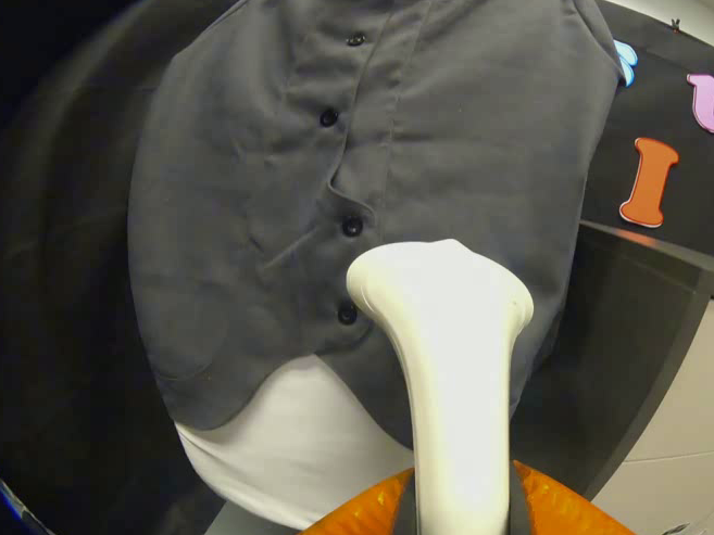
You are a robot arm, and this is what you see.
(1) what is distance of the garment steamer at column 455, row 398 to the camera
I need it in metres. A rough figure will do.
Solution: 0.12
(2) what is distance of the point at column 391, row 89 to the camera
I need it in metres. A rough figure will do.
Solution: 0.27
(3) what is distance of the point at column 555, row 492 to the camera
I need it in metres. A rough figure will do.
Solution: 0.08
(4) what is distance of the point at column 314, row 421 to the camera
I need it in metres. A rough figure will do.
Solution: 0.31
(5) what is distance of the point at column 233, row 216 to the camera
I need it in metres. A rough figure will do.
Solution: 0.31
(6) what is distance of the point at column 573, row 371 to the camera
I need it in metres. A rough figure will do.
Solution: 0.24
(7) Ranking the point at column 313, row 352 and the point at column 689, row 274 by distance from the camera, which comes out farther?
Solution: point at column 313, row 352
